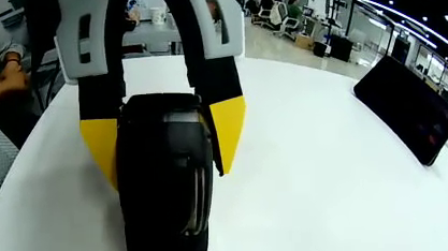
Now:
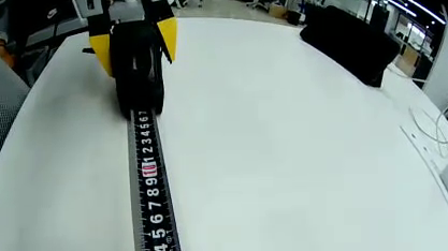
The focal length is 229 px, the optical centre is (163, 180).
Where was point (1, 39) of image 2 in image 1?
[16, 52]
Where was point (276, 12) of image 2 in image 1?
[302, 42]
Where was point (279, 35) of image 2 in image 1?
[329, 87]
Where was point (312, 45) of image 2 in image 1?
[364, 103]
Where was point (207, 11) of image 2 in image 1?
hidden
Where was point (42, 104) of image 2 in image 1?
[25, 186]
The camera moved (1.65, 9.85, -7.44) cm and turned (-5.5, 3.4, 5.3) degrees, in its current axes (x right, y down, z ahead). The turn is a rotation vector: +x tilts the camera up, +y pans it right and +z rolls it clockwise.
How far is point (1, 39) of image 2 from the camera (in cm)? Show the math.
In image 1: (16, 52)
Lens distortion: too large to triangulate
Estimated depth ≈ 72.6 cm
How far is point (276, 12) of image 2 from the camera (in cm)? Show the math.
In image 1: (302, 42)
Lens distortion: too large to triangulate
Estimated depth ≈ 306.4 cm
